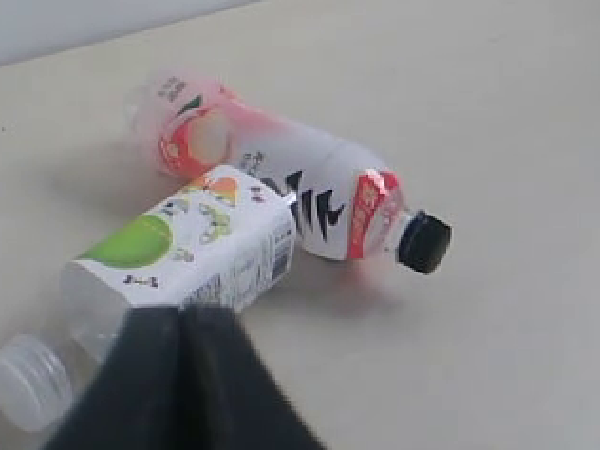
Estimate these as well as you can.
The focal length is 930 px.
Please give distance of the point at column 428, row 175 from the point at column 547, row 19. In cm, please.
~26.0cm.

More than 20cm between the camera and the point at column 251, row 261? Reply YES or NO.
YES.

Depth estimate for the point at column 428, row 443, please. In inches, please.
~18.2in.

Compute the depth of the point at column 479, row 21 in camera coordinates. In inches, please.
~31.0in.

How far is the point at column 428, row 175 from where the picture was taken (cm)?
~62.0cm.

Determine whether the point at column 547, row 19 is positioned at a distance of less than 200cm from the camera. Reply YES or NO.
YES.

